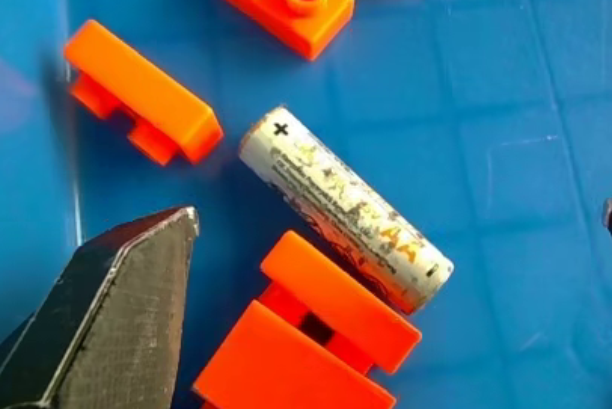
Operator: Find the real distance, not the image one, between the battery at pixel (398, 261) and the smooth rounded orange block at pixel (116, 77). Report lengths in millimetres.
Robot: About 64 mm.
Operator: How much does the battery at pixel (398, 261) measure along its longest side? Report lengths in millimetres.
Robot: About 46 mm.
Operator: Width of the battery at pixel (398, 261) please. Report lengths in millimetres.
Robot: About 13 mm.
